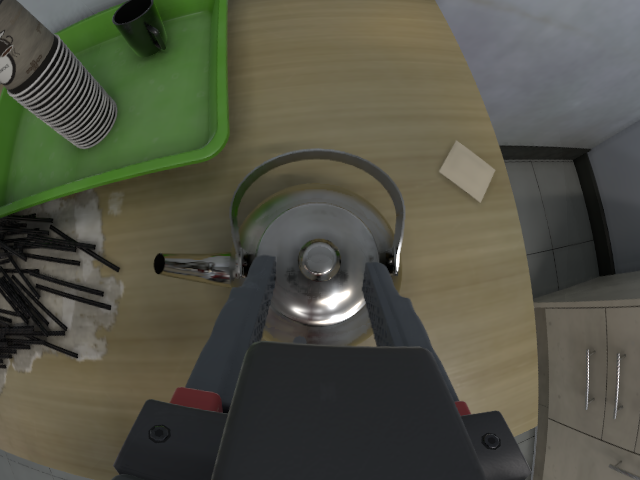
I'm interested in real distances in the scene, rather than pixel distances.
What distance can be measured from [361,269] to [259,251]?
66mm

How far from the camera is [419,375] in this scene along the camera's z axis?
42 millimetres

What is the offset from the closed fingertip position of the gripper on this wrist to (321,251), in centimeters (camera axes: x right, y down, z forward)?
(0.1, -1.1, 0.9)

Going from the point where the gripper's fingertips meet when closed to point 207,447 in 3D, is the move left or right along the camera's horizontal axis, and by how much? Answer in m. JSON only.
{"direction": "left", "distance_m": 0.021}

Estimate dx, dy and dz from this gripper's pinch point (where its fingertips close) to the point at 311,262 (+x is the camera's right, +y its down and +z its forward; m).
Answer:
(-0.005, -0.005, 0.008)

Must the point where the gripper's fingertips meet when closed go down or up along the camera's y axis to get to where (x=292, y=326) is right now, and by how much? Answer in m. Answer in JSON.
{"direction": "down", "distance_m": 0.039}

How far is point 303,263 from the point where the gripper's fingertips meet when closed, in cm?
1.4

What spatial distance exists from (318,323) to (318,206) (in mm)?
76

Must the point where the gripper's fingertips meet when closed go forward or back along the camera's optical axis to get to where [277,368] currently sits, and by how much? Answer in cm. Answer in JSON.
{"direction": "back", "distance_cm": 12.5}

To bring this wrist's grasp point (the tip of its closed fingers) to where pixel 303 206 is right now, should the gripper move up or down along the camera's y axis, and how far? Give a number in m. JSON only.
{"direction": "up", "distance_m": 0.040}

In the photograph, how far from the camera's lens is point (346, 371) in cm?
4.3

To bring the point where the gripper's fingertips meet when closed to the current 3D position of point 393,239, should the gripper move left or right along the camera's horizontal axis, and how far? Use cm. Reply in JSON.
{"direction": "right", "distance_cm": 5.4}

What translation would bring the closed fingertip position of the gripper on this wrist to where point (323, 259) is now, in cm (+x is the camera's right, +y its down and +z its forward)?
(0.2, -0.7, 0.8)

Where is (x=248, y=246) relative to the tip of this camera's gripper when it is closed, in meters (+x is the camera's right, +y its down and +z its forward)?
(-0.048, -0.013, 0.042)

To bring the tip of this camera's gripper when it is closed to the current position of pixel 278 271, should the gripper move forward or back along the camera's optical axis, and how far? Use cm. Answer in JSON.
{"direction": "forward", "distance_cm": 2.7}

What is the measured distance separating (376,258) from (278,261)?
0.06 m

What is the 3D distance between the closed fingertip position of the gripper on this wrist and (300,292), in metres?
0.03

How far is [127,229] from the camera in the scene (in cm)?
29.1

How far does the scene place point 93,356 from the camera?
10.44 inches

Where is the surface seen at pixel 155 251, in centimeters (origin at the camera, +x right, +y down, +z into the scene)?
(-16.6, 1.2, 28.9)
